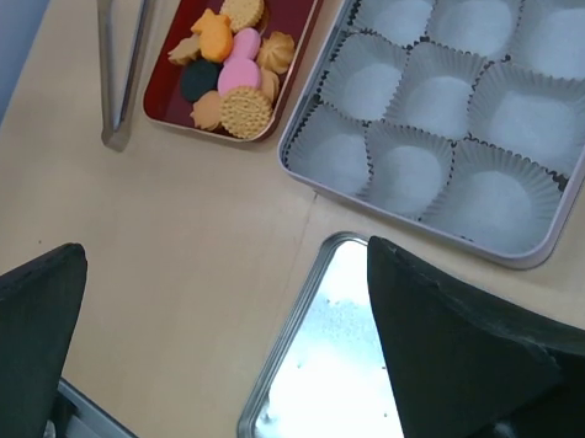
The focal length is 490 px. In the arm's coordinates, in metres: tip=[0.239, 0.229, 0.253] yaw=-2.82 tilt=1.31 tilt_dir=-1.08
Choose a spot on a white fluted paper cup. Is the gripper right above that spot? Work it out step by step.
White fluted paper cup: pixel (538, 116)
Going straight down, the gripper lands at: (420, 324)
Error right in the picture ≈ 0.098 m
Error up in the picture ≈ 0.122 m
Picture right, in the arm's axes = (cos(yaw), sin(yaw)) = (cos(-2.82), sin(-2.82)) = (-0.949, -0.316)
Picture up, in the arm's axes = (-sin(yaw), cos(yaw)) = (0.316, -0.949)
Move = error right × picture right + error up × picture up = 0.098 × (-0.949, -0.316) + 0.122 × (0.316, -0.949) = (-0.054, -0.147) m
Target = tip + move = (0.239, 0.229) + (-0.054, -0.147) = (0.185, 0.082) m
Distance to move = √((-0.054)² + (-0.147)²) = 0.157 m
Lined up (within 0.02 m)? 0.157 ≥ 0.02, so no
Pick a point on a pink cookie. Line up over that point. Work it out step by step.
Pink cookie: pixel (240, 73)
Going straight down, the gripper lands at: (420, 324)
Error right in the picture ≈ -0.111 m
Error up in the picture ≈ 0.220 m
Picture right, in the arm's axes = (cos(yaw), sin(yaw)) = (cos(-2.82), sin(-2.82)) = (-0.949, -0.316)
Picture up, in the arm's axes = (-sin(yaw), cos(yaw)) = (0.316, -0.949)
Move = error right × picture right + error up × picture up = -0.111 × (-0.949, -0.316) + 0.220 × (0.316, -0.949) = (0.175, -0.174) m
Target = tip + move = (0.239, 0.229) + (0.175, -0.174) = (0.414, 0.055) m
Distance to move = √(0.175² + (-0.174)²) = 0.247 m
Already lined up (within 0.02 m)? 0.247 ≥ 0.02, so no
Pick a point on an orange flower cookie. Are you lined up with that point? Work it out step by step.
Orange flower cookie: pixel (216, 39)
Going straight down, the gripper lands at: (420, 324)
Error right in the picture ≈ -0.136 m
Error up in the picture ≈ 0.266 m
Picture right, in the arm's axes = (cos(yaw), sin(yaw)) = (cos(-2.82), sin(-2.82)) = (-0.949, -0.316)
Picture up, in the arm's axes = (-sin(yaw), cos(yaw)) = (0.316, -0.949)
Move = error right × picture right + error up × picture up = -0.136 × (-0.949, -0.316) + 0.266 × (0.316, -0.949) = (0.213, -0.209) m
Target = tip + move = (0.239, 0.229) + (0.213, -0.209) = (0.452, 0.020) m
Distance to move = √(0.213² + (-0.209)²) = 0.298 m
Lined up (within 0.02 m)? 0.298 ≥ 0.02, so no
